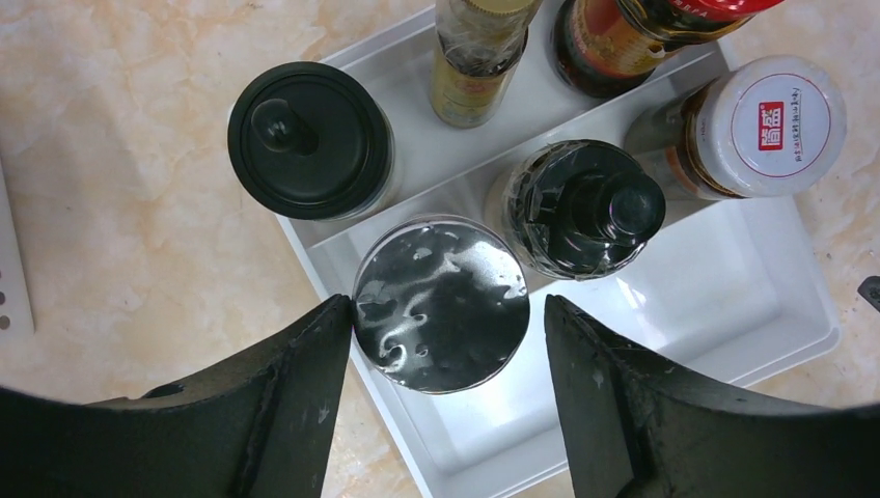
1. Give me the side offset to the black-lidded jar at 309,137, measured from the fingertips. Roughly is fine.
left 5 cm
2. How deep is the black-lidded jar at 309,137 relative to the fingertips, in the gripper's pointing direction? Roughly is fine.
approximately 5 cm
